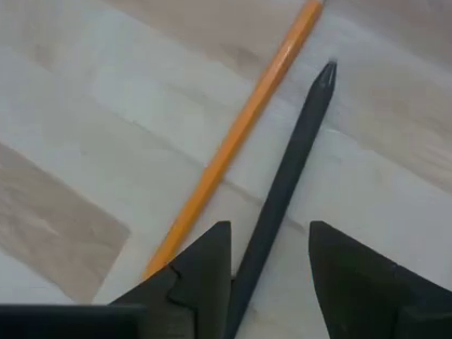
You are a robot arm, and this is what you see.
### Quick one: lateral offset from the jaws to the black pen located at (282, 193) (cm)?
right: 0.8cm

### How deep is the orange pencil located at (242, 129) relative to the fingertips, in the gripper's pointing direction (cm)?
5.7cm

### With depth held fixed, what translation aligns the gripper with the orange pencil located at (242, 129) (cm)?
left: 0.9cm / up: 1.9cm

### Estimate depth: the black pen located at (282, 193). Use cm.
15.0cm

